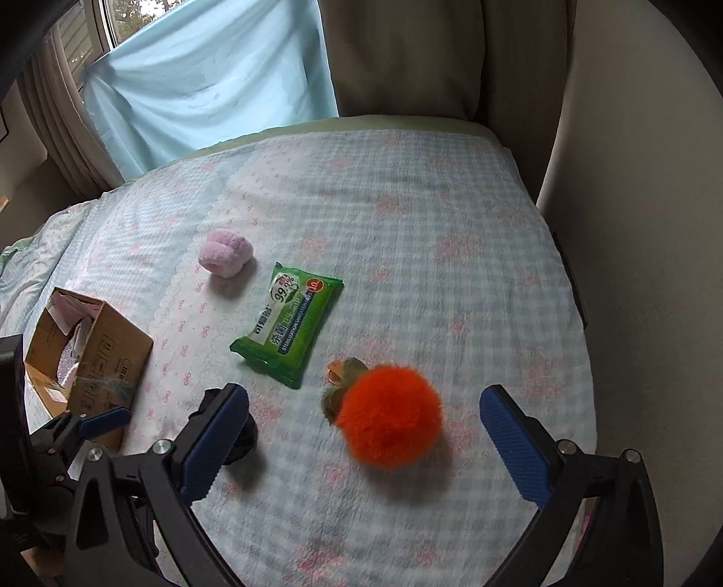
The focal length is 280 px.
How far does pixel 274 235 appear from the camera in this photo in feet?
1.178

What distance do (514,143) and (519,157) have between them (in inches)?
1.51

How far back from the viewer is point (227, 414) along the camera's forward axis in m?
0.093

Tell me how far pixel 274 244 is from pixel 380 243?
140 millimetres

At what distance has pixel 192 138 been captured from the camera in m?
0.829

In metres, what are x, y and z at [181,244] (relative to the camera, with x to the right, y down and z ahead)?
(-0.309, -0.110, 0.394)

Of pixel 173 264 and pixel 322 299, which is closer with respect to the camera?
pixel 322 299

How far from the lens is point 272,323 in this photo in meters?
0.249

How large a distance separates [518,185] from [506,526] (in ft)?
1.400

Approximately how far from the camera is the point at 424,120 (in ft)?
1.691

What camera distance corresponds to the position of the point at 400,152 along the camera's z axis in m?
0.423

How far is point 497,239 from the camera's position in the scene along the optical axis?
0.292 meters

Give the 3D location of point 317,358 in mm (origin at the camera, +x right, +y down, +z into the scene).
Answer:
(-41, 46, 251)

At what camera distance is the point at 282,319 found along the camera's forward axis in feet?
0.830

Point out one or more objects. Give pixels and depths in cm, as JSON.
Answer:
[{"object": "orange pompom", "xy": [390, 415], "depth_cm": 15.6}]

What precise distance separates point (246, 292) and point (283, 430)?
16.9 cm

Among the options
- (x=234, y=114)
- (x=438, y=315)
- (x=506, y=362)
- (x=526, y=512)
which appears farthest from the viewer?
(x=234, y=114)

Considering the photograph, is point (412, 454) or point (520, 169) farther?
point (520, 169)
